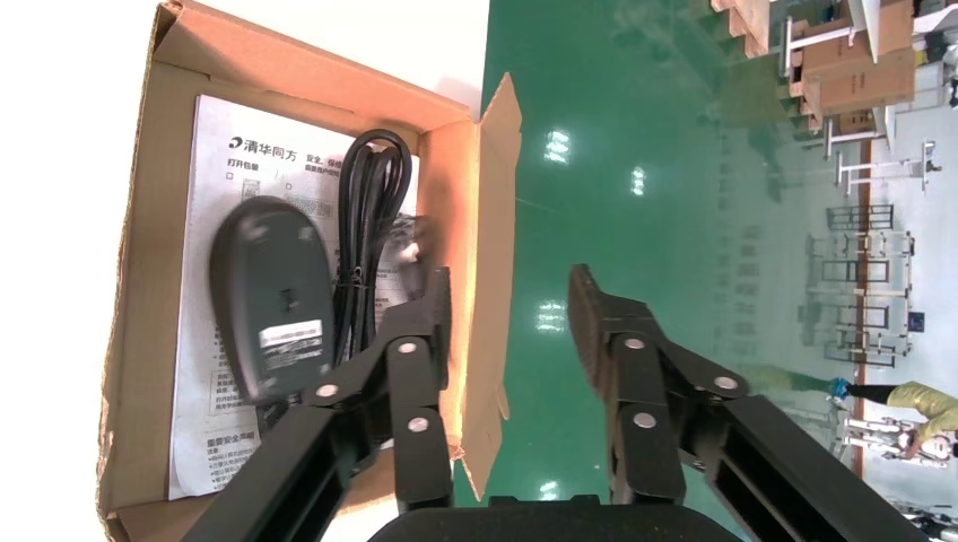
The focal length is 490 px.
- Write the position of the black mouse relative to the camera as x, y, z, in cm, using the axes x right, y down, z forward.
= (-11.3, 0.9, 26.4)
